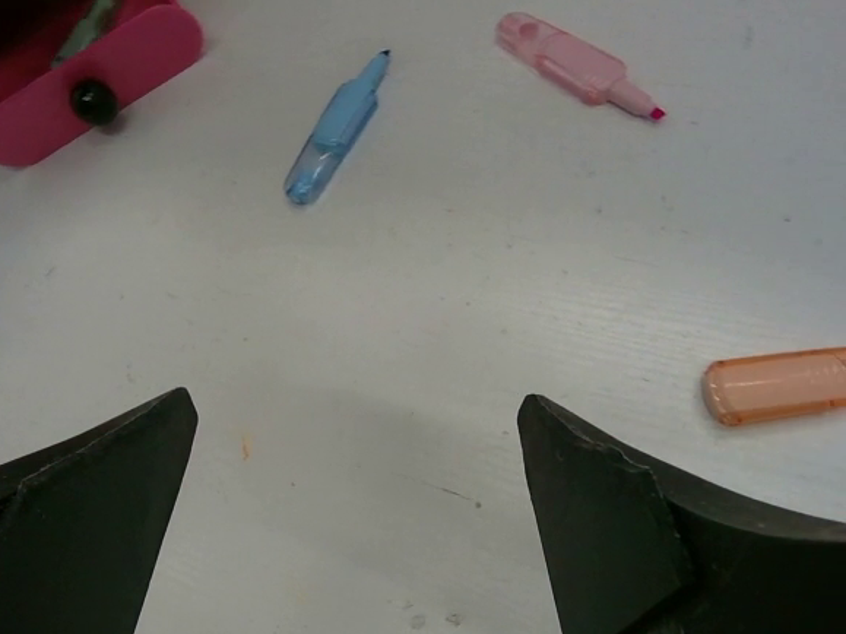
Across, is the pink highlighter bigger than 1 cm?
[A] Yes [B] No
[A] Yes
